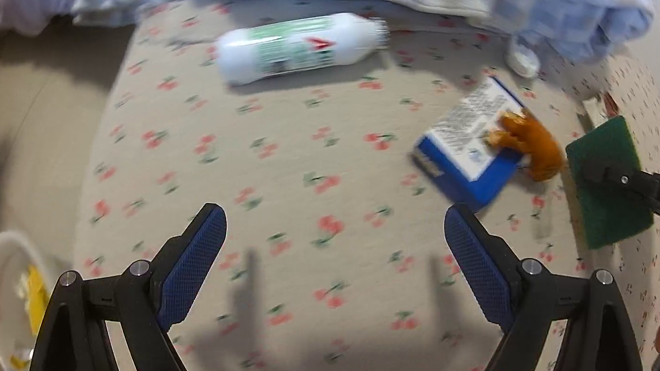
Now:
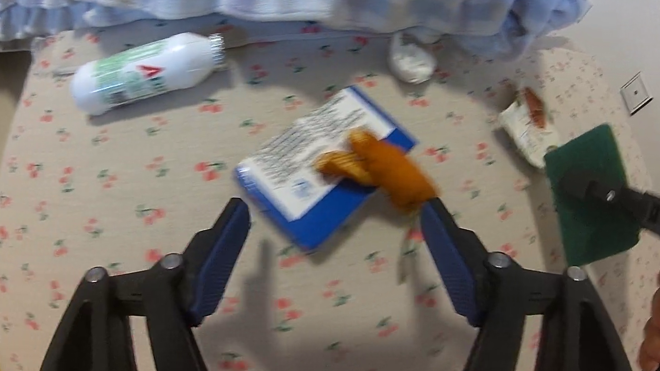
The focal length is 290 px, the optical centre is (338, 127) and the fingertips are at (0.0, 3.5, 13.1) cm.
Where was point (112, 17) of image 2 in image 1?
out of view
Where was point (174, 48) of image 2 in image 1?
[343, 25]
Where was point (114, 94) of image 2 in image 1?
[275, 63]
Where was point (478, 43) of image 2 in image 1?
[568, 48]
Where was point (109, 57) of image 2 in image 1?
[263, 27]
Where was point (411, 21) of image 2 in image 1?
[528, 25]
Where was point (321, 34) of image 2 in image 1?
[454, 29]
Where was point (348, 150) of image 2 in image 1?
[502, 127]
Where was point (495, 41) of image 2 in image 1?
[581, 47]
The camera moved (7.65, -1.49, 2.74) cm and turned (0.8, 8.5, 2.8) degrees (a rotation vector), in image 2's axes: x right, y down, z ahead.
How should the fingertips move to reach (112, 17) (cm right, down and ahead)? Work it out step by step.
In image 1: out of view, so can't triangulate
Depth by eye ~ 17.0 cm
Right of the camera ~ -18.4 cm
Down from the camera ~ -9.0 cm
Offset = (right, down, depth) - fingertips = (-18.4, -9.0, 17.0) - (0.0, 3.5, 13.1) = (-18.4, -12.5, 3.9) cm
If I closed now, would that point be between the fingertips? no
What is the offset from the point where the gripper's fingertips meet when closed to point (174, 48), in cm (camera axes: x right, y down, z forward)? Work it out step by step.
In image 1: (343, 25)
Lens distortion: too large to triangulate
Depth by eye ~ 15.9 cm
Right of the camera ~ -10.4 cm
Down from the camera ~ -5.0 cm
Offset = (right, down, depth) - fingertips = (-10.4, -5.0, 15.9) - (0.0, 3.5, 13.1) = (-10.4, -8.5, 2.8) cm
If I closed now, would that point be between the fingertips? no
